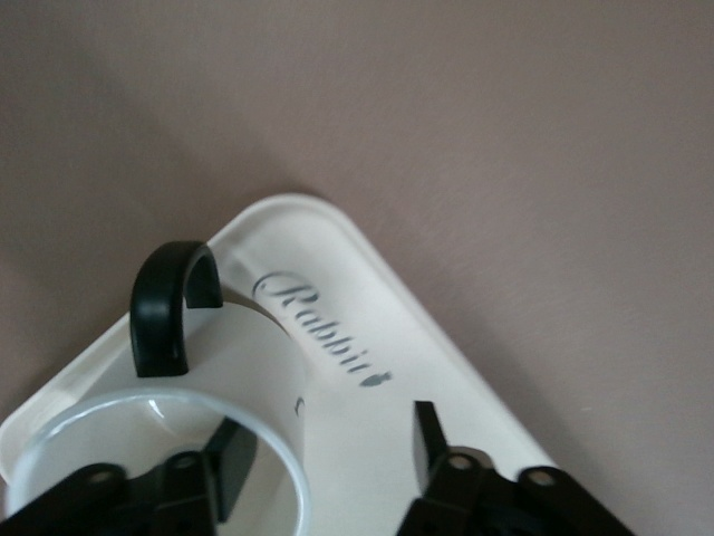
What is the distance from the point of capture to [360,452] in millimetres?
246

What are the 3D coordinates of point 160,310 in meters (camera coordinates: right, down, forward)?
(-0.060, 0.012, 0.130)

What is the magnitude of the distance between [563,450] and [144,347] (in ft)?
0.813

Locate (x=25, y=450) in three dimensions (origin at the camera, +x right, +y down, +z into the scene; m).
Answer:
(-0.094, 0.050, 0.120)

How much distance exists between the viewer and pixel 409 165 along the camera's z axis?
0.202 metres

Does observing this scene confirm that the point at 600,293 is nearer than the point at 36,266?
No

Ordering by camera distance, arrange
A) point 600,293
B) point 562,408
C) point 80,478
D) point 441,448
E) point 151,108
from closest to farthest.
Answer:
point 80,478 < point 441,448 < point 151,108 < point 600,293 < point 562,408

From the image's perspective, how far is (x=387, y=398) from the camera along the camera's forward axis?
236 millimetres

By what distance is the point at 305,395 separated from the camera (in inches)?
9.04

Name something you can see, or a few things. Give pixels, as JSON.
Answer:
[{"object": "cup", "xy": [169, 447]}]

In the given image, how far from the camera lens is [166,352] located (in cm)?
13.1

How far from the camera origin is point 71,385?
207mm

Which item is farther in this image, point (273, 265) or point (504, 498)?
point (273, 265)

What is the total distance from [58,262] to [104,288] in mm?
22

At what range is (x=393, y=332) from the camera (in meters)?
0.224

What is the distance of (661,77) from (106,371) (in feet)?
0.863

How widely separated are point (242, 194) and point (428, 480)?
14.3cm

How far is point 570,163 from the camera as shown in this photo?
8.24 inches
